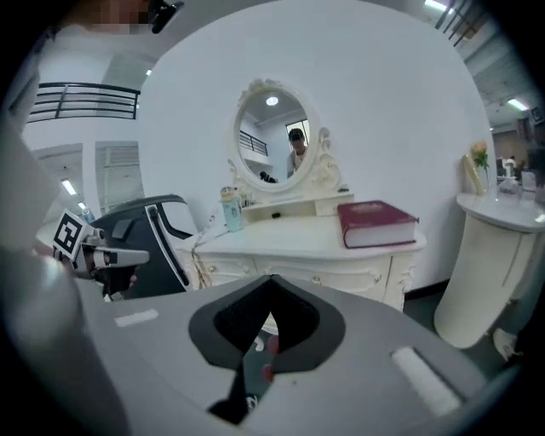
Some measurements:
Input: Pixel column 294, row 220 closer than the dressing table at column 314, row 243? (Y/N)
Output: N
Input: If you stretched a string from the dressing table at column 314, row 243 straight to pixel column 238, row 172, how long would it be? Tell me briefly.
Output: Just about 657 millimetres.
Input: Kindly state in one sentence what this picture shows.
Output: The picture shows a wide-angle view, past a gripper, of a white dressing table with an oval mirror and a thick dark red book.
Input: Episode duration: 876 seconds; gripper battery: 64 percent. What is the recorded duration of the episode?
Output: The recorded duration of the episode is 876 seconds.
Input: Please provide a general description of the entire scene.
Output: A white dressing table with an ornate oval mirror stands against a white wall, with a dark red book and a can-like container on top of it. A dark chair is to the left, and a white counter with flowers is to the right. Parts of a gripper are visible in the foreground, and a person is reflected in the mirror.
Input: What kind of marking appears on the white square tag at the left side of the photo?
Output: A black-and-white square marker pattern
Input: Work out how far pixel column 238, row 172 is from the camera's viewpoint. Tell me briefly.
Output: 782 millimetres from the camera.
